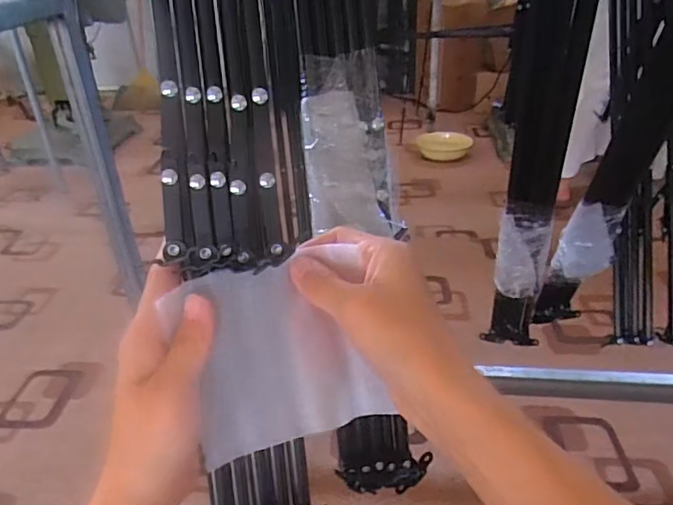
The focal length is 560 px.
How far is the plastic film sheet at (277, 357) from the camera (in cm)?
29.9
